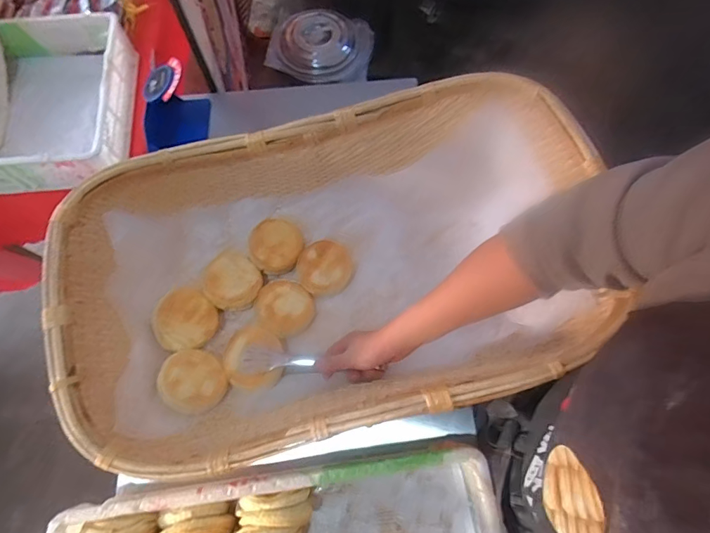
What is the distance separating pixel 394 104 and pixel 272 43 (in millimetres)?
1102

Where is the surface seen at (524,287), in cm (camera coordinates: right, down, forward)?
(20.4, 2.6, 49.5)

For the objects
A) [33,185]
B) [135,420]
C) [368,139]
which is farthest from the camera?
[33,185]

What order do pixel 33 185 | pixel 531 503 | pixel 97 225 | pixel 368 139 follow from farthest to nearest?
pixel 33 185 > pixel 368 139 > pixel 97 225 > pixel 531 503

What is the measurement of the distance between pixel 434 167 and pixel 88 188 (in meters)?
0.559

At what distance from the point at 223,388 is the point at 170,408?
0.278 feet

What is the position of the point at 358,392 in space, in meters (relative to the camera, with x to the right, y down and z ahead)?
(0.006, 0.193, 0.626)

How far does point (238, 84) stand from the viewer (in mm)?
1353

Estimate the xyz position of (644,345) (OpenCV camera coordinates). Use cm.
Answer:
(22.2, 6.1, 31.4)

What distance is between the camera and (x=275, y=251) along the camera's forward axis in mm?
762

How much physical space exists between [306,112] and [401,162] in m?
0.386

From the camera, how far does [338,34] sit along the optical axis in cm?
158.1

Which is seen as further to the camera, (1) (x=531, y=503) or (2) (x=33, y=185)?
(2) (x=33, y=185)

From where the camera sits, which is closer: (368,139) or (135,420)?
(135,420)

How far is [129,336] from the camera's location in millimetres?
631

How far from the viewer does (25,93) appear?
1137 millimetres

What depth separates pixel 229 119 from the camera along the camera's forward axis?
1.036 metres

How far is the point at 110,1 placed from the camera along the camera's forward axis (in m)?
1.036

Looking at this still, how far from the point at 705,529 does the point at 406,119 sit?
0.644 m

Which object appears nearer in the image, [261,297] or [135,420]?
[135,420]

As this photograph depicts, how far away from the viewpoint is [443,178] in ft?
2.419

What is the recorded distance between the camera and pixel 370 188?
0.755m

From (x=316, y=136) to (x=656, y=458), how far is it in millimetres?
598
